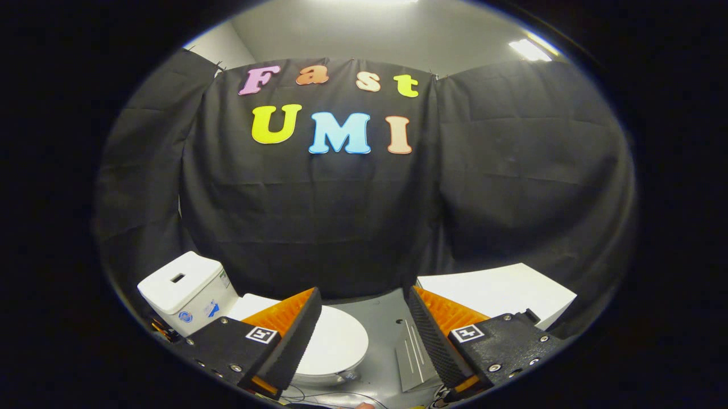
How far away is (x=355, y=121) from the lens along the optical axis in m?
1.06

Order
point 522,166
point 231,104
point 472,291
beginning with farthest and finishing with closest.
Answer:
point 231,104, point 522,166, point 472,291

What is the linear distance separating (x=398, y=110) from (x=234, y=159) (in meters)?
1.16

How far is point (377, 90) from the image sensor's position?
1085 mm

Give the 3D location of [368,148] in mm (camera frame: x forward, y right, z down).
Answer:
(1095, -4, -451)

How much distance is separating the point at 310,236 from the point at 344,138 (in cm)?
71.1

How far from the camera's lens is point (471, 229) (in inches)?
34.29

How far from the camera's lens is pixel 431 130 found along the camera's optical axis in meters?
1.13

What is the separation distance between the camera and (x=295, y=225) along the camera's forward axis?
1046mm

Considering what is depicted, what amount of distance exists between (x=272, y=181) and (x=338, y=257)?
673 mm

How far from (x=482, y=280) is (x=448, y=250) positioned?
68.0 cm

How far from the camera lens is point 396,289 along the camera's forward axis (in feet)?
4.49

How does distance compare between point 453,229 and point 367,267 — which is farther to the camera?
point 367,267

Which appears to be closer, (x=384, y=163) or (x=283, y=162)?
(x=283, y=162)

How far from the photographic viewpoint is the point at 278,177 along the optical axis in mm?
985

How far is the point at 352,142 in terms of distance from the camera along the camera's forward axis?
1066 mm

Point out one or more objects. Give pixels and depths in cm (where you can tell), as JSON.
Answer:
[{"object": "pale ceiling", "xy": [364, 28]}, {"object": "grey floor", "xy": [380, 318], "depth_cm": 103.3}, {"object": "bright ceiling light", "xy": [528, 49]}, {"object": "lid", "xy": [336, 340]}, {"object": "white box-like block", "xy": [500, 296]}, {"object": "tank", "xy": [185, 286]}]

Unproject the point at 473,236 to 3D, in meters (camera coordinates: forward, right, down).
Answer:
(0.862, 0.548, 0.148)
